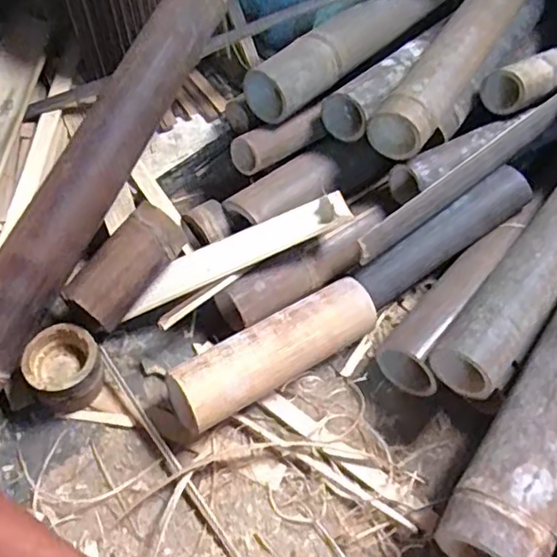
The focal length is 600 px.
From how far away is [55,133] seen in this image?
0.742 meters

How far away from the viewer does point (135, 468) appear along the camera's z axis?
0.628 m

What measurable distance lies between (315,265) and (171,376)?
8.61 inches

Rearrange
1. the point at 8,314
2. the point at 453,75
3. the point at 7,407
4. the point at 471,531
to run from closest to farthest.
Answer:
the point at 471,531 → the point at 8,314 → the point at 7,407 → the point at 453,75

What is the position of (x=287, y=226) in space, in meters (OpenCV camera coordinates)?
(0.010, -0.060, 0.680)

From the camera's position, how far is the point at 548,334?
24.90 inches

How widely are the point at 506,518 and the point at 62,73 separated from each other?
70.3cm

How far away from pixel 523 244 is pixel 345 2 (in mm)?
388

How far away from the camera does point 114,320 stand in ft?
2.113

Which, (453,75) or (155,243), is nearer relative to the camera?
(155,243)

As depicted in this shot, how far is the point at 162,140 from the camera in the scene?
79.2cm

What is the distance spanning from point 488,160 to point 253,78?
30.4cm

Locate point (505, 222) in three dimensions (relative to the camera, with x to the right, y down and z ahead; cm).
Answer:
(28.1, -7.1, 76.0)

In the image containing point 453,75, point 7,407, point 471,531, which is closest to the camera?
point 471,531

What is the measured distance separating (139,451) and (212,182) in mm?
384

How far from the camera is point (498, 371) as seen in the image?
23.44 inches

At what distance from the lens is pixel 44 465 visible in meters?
0.612

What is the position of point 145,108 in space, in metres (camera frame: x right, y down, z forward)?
(-0.148, -0.189, 0.647)

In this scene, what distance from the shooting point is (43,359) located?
2.043ft

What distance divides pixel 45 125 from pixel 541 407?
64.1 cm

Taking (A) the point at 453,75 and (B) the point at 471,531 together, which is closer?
(B) the point at 471,531

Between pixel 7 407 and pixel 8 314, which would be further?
pixel 7 407

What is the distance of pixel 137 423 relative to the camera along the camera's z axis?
25.61 inches
